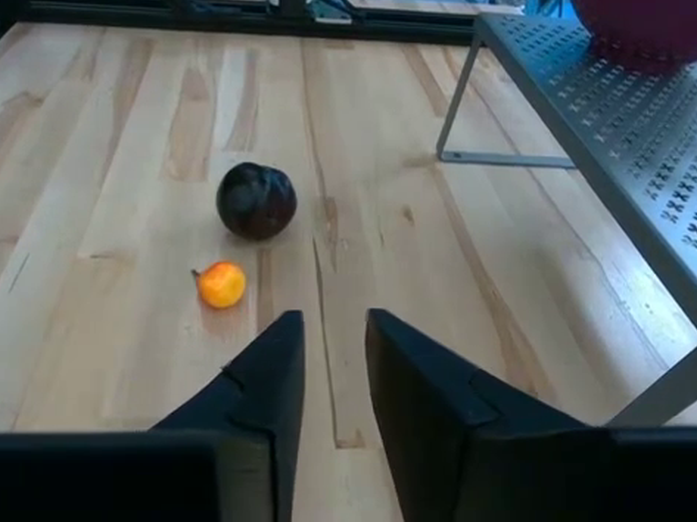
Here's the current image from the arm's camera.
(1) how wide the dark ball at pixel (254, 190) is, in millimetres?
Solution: Looks like 58 millimetres.
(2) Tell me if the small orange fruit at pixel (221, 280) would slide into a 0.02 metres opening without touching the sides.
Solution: nope
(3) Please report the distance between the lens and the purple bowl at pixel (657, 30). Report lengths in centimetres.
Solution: Its depth is about 28.7 centimetres.
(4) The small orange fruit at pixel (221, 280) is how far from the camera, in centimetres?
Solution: That's 31.5 centimetres.
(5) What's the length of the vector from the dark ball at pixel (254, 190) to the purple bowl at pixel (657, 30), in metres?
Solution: Approximately 0.271 metres.
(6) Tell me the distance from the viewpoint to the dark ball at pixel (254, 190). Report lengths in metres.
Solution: About 0.341 metres.
